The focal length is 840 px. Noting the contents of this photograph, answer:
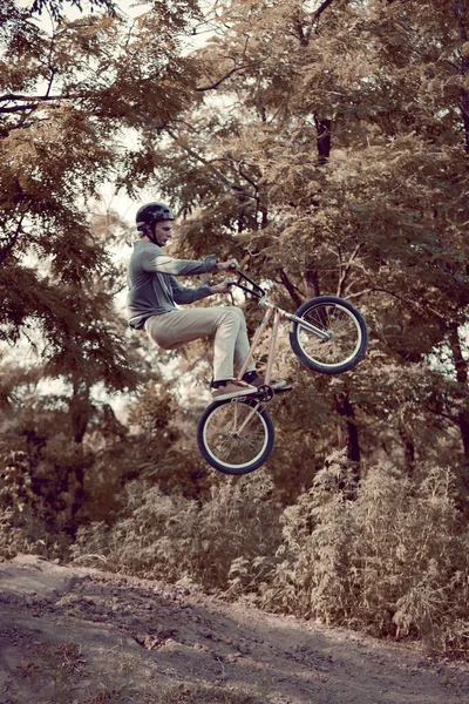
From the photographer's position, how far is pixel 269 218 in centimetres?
1362

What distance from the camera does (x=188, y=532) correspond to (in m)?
11.7

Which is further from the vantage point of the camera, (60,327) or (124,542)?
(124,542)

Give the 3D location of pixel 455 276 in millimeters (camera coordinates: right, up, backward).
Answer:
(3295, 1127, -12492)

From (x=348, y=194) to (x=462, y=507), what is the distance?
18.4 ft

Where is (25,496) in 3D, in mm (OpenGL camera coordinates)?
(-3842, -2658, -15383)

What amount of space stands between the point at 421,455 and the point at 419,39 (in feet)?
25.1

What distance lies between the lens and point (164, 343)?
620 cm

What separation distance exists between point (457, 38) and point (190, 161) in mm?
4917

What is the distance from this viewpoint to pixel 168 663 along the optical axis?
8.55 metres

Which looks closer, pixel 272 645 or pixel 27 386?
pixel 272 645

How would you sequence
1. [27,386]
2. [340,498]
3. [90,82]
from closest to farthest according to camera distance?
[90,82] < [340,498] < [27,386]

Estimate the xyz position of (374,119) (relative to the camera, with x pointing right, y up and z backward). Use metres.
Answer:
(2.25, 3.73, -13.44)

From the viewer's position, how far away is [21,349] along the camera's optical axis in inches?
731

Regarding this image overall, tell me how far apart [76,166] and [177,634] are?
5.21 metres

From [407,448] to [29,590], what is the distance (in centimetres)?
938

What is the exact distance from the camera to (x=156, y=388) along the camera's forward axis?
55.8 feet

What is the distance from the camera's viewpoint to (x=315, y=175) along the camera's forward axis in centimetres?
1197

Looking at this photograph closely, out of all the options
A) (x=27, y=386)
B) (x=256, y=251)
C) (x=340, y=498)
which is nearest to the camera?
(x=340, y=498)

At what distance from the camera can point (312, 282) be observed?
45.0ft

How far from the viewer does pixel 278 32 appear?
1273 centimetres

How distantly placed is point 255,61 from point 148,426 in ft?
24.5

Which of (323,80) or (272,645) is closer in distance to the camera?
(272,645)
